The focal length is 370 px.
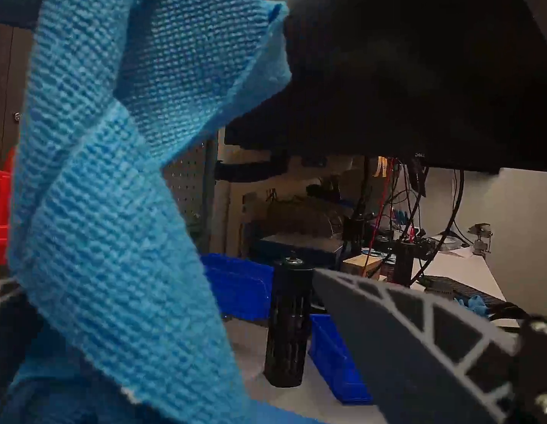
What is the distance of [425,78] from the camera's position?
57.6cm

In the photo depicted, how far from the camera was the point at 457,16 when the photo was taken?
560 mm

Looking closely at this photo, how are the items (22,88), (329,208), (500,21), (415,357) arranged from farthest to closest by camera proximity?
(329,208), (500,21), (22,88), (415,357)

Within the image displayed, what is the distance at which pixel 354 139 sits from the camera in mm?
596

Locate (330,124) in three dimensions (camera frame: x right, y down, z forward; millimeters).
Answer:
(93, -135, 595)

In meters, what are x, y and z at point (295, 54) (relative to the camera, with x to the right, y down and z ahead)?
(0.043, -0.249, 0.583)

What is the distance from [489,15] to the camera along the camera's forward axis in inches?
21.87

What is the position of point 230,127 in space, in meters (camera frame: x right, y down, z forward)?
(-0.064, -0.137, 0.605)

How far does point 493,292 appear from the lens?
4.232 ft

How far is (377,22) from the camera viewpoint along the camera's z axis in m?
0.569

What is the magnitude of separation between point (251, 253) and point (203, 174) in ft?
1.116

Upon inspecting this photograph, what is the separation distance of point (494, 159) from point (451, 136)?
76 mm

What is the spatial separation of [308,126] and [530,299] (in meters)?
2.160

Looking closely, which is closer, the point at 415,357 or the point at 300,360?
the point at 415,357

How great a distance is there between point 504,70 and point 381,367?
634 mm

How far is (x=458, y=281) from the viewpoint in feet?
4.609

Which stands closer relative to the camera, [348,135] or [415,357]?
[415,357]

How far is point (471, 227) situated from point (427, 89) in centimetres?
173.4

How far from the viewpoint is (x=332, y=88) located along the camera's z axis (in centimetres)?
58.7

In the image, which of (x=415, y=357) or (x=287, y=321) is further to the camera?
(x=287, y=321)

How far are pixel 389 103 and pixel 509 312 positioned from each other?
0.640 m

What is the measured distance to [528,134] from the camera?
0.578m

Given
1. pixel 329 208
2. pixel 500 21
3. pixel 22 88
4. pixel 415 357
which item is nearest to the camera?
pixel 415 357
